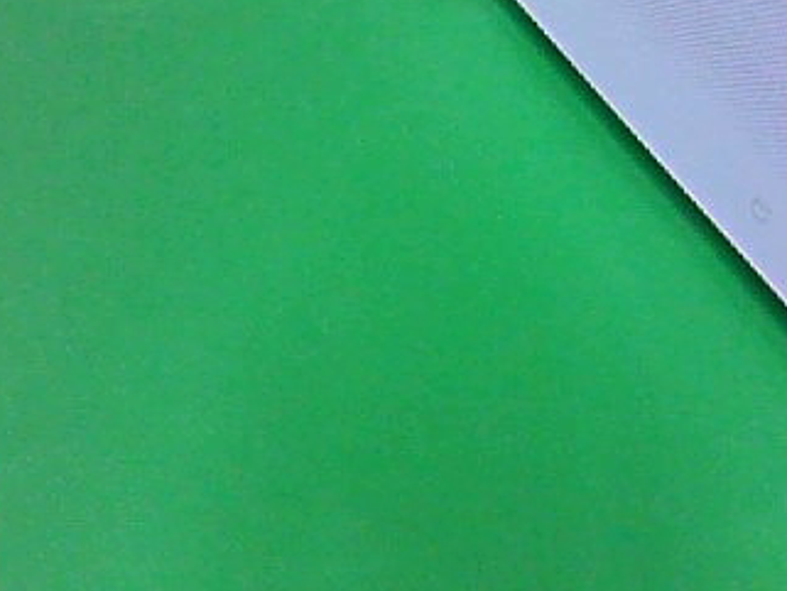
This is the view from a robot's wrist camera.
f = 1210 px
How far must the end effector move forward until its tips are level with the green cloth at (109, 106)? About 363 millimetres, forward only.
what sideways move puts the gripper in line with the green cloth at (109, 106)? 125 millimetres to the left, approximately.
